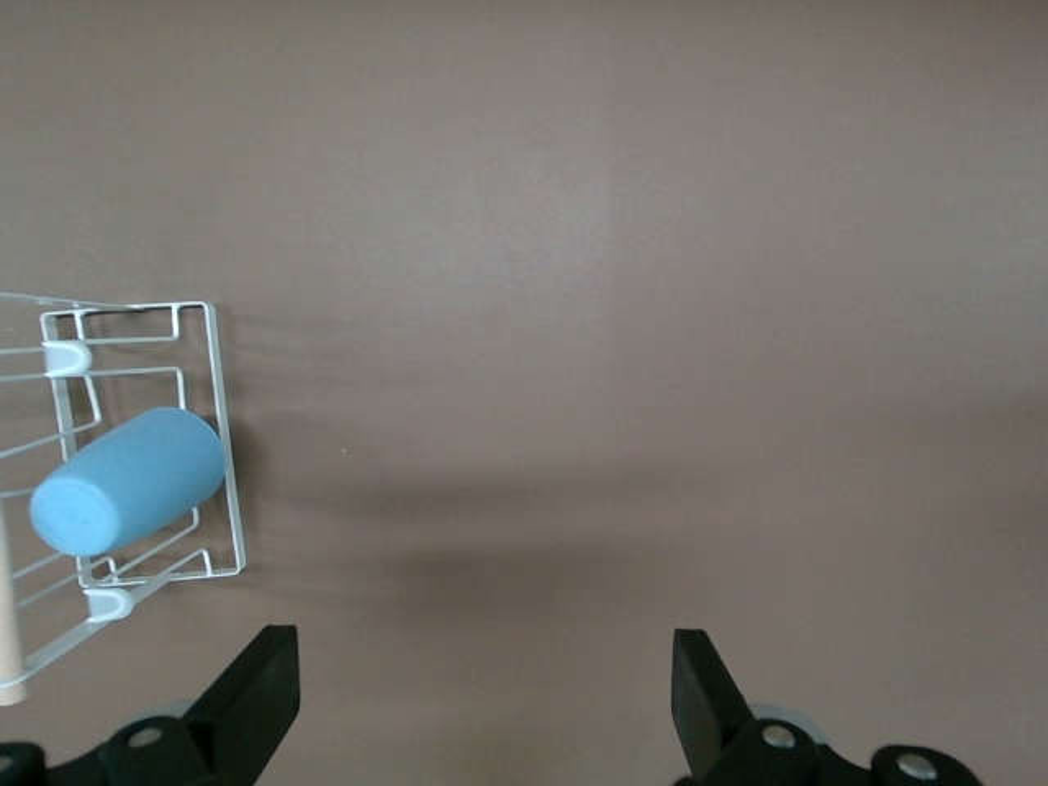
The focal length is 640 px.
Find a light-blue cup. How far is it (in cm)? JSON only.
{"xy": [158, 465], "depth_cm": 41.1}
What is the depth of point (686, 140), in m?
0.512
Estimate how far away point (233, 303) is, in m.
0.515
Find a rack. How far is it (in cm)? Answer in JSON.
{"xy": [56, 601], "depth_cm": 53.6}
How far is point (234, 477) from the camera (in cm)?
52.9
